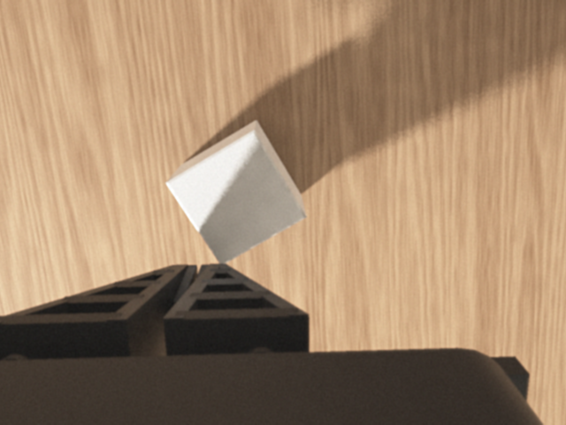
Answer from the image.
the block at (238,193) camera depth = 13 cm
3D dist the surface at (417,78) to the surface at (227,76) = 5 cm
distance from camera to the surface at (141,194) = 16 cm
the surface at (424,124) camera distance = 16 cm
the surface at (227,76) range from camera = 15 cm
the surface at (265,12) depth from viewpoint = 15 cm
